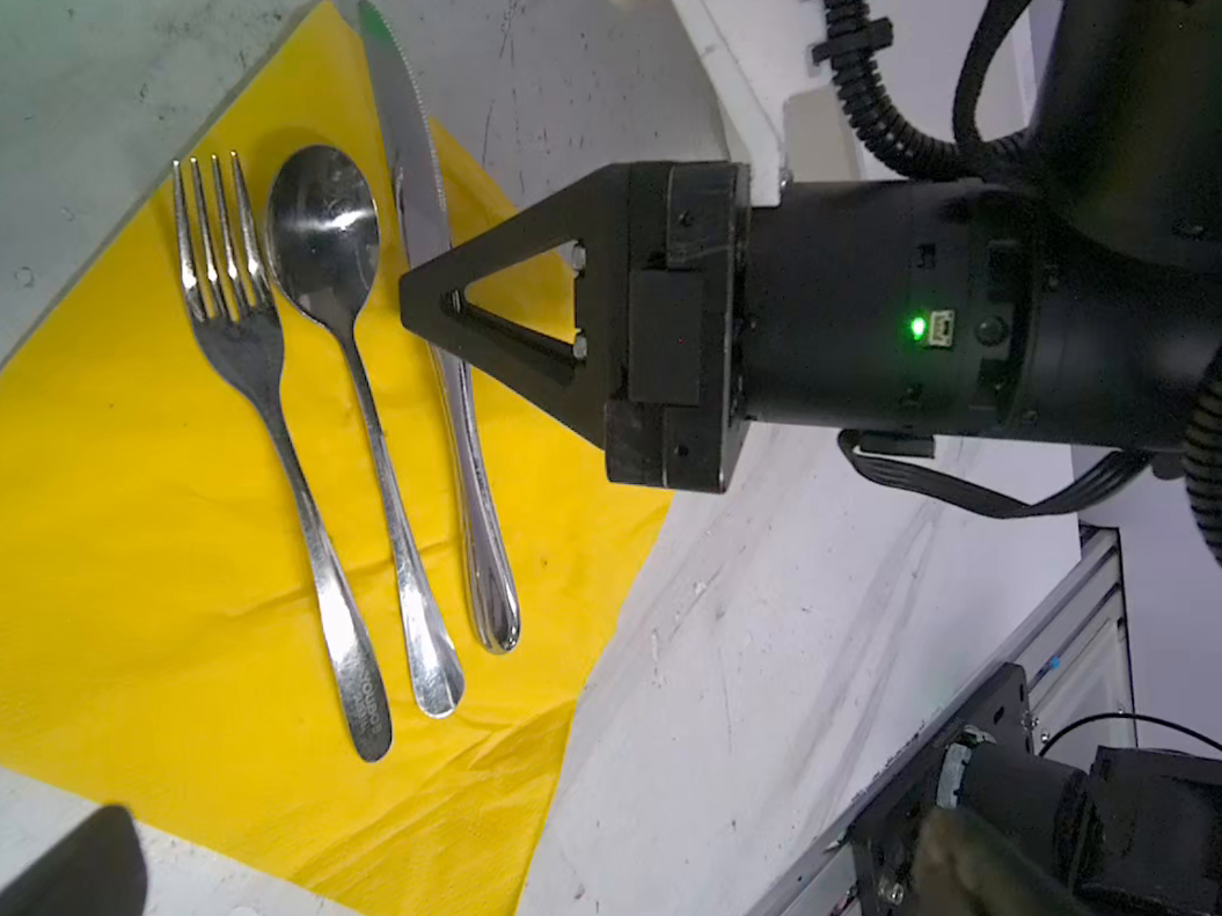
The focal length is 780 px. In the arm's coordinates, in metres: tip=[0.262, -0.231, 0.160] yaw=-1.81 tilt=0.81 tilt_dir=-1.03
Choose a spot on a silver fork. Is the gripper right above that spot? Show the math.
Silver fork: pixel (224, 287)
Spot straight below the gripper: (206, 648)
Gap right in the picture ≈ 0.001 m
Gap up in the picture ≈ 0.090 m
Picture right, in the arm's axes = (cos(yaw), sin(yaw)) = (cos(-1.81), sin(-1.81)) = (-0.237, -0.972)
Picture up, in the arm's axes = (-sin(yaw), cos(yaw)) = (0.972, -0.237)
Move = gap right × picture right + gap up × picture up = 0.001 × (-0.237, -0.972) + 0.090 × (0.972, -0.237) = (0.087, -0.022) m
Target = tip + move = (0.262, -0.231) + (0.087, -0.022) = (0.349, -0.253) m
Distance to move = √(0.087² + (-0.022)²) = 0.090 m
Lined up (within 0.02 m)? 0.090 ≥ 0.02, so no
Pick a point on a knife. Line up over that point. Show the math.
Knife: pixel (424, 220)
Spot straight below the gripper: (206, 648)
Gap right in the picture ≈ 0.059 m
Gap up in the picture ≈ 0.116 m
Picture right, in the arm's axes = (cos(yaw), sin(yaw)) = (cos(-1.81), sin(-1.81)) = (-0.237, -0.972)
Picture up, in the arm's axes = (-sin(yaw), cos(yaw)) = (0.972, -0.237)
Move = gap right × picture right + gap up × picture up = 0.059 × (-0.237, -0.972) + 0.116 × (0.972, -0.237) = (0.099, -0.085) m
Target = tip + move = (0.262, -0.231) + (0.099, -0.085) = (0.361, -0.316) m
Distance to move = √(0.099² + (-0.085)²) = 0.130 m
Lined up before moving (within 0.02 m)? 0.130 ≥ 0.02, so no
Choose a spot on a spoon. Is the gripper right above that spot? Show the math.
Spoon: pixel (323, 225)
Spot straight below the gripper: (206, 648)
Gap right in the picture ≈ 0.022 m
Gap up in the picture ≈ 0.106 m
Picture right, in the arm's axes = (cos(yaw), sin(yaw)) = (cos(-1.81), sin(-1.81)) = (-0.237, -0.972)
Picture up, in the arm's axes = (-sin(yaw), cos(yaw)) = (0.972, -0.237)
Move = gap right × picture right + gap up × picture up = 0.022 × (-0.237, -0.972) + 0.106 × (0.972, -0.237) = (0.098, -0.047) m
Target = tip + move = (0.262, -0.231) + (0.098, -0.047) = (0.360, -0.278) m
Distance to move = √(0.098² + (-0.047)²) = 0.109 m
Lined up (within 0.02 m)? 0.109 ≥ 0.02, so no
